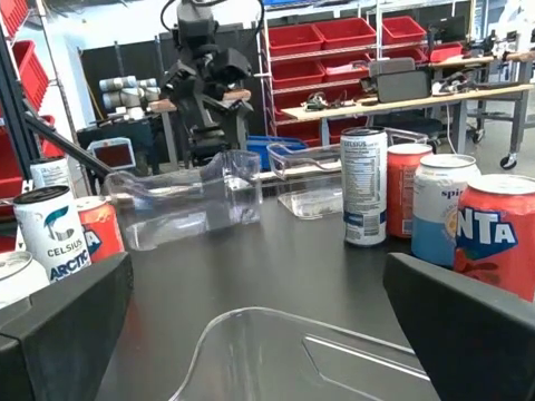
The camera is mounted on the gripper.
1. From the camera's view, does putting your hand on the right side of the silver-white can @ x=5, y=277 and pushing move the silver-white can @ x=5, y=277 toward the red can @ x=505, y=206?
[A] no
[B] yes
[A]
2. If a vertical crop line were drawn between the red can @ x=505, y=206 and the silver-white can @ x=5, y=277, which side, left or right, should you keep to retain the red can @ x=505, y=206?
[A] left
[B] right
[B]
